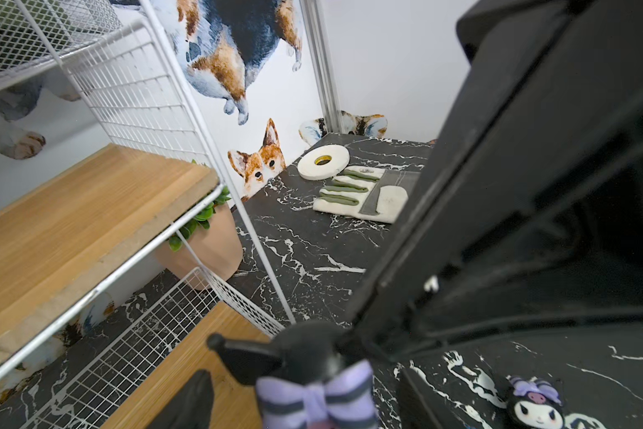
the potted plant @ <208, 232> from gripper fingertips: 31.4 centimeters.
